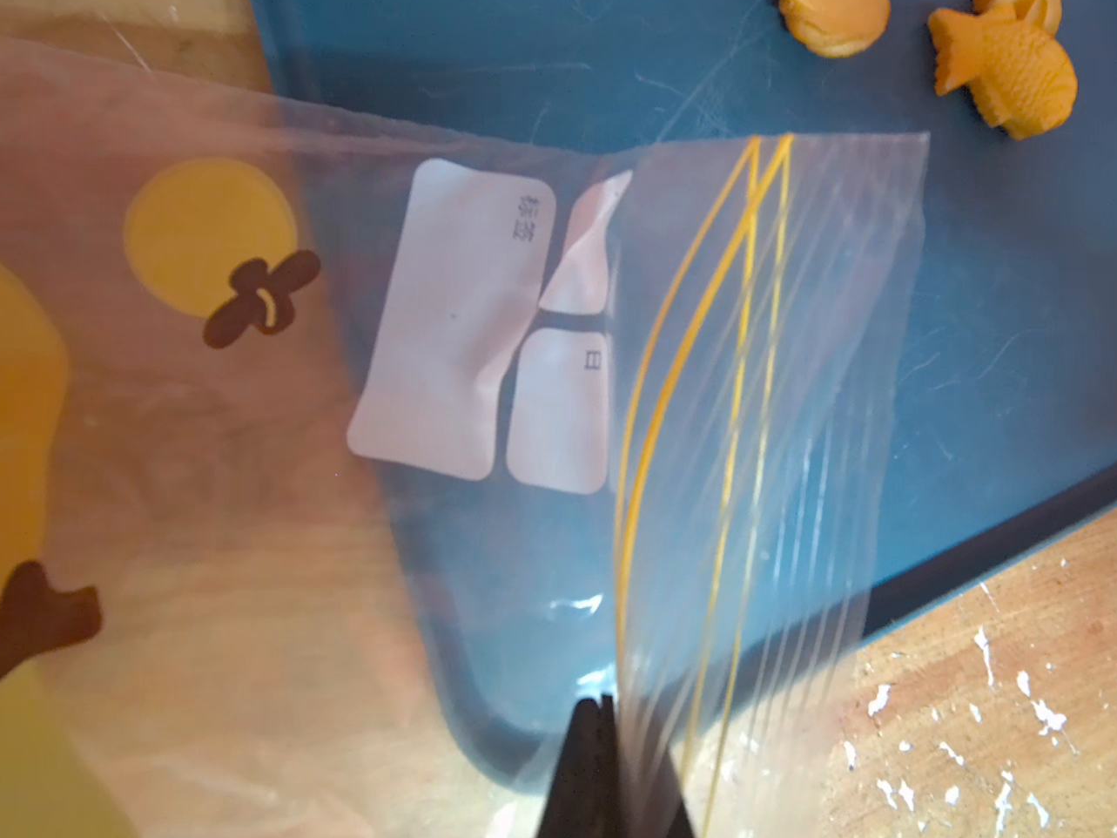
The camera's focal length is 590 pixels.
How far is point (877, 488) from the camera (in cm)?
21.0
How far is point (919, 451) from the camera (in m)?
0.21
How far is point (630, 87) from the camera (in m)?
0.18
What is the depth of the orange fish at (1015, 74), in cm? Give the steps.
Physical size ≈ 6.5 cm
Edges: (929, 23), (1071, 107)
Size in the image = √((1071 - 929)² + (107 - 23)²) = 165 px
Distance from the camera = focal length × physical size / size in the image = 590 × 6.5 / 165 = 23.2 cm
